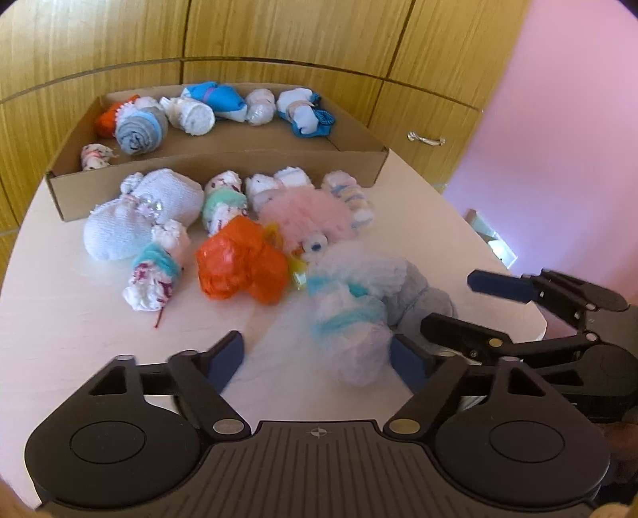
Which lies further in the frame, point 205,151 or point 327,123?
point 327,123

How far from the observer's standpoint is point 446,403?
0.221ft

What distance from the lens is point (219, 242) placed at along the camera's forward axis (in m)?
0.157

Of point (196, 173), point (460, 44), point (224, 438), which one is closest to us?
point (224, 438)

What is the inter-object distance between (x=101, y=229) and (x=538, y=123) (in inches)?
29.42

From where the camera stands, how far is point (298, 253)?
0.180m

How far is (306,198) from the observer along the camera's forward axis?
0.197 m

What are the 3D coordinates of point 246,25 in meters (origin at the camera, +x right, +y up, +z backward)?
(-0.093, 0.340, -0.299)

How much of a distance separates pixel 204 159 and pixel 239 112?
0.177 m

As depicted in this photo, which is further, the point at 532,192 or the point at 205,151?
the point at 532,192

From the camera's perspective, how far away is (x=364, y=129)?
0.944 ft

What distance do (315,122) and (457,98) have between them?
39.0cm

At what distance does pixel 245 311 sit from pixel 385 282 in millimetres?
82

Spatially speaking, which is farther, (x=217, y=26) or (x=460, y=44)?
(x=460, y=44)

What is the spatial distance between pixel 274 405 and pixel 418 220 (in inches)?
8.37

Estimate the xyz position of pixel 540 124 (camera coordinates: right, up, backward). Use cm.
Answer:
(49.0, 31.7, -44.5)

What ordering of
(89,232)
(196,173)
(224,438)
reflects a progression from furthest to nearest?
(196,173)
(89,232)
(224,438)

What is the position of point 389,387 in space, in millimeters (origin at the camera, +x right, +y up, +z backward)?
(43, -66, -157)

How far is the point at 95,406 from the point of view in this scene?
57mm

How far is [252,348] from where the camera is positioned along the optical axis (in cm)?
15.9

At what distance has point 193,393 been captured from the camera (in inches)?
2.78

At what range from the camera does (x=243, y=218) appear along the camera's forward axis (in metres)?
0.170

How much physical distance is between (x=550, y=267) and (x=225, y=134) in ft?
2.203
